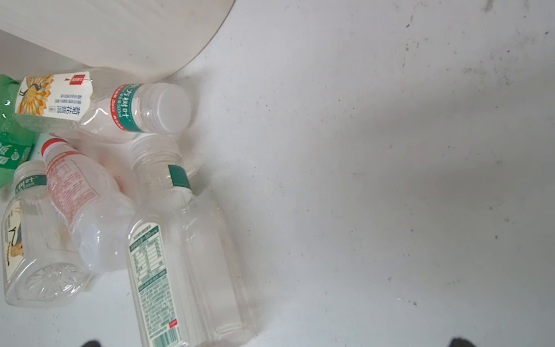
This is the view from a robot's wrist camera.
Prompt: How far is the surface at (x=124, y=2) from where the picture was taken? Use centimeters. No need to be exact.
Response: 25 centimeters

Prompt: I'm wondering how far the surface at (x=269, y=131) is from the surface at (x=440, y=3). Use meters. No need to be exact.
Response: 0.14 meters

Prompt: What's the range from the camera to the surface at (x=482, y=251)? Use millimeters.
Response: 182 millimeters

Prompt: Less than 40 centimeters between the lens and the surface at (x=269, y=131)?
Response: yes

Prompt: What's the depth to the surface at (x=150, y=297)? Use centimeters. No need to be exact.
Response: 22 centimeters

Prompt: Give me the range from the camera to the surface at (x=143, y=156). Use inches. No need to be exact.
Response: 10 inches

